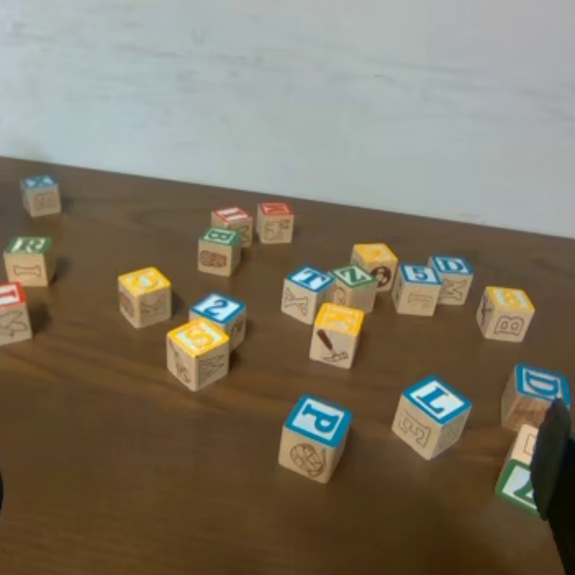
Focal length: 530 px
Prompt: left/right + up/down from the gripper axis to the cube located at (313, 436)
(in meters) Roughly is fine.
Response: Right by 0.03 m and down by 0.11 m.

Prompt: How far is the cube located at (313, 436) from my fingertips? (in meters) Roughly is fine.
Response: Approximately 0.19 m.

